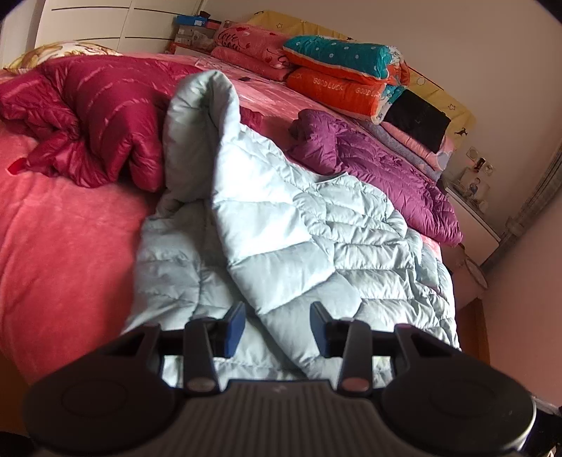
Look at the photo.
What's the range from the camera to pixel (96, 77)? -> 7.9 inches.
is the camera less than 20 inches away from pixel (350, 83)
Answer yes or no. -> No.
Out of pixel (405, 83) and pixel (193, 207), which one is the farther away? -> Pixel (405, 83).
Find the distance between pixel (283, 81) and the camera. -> 50.8 inches.
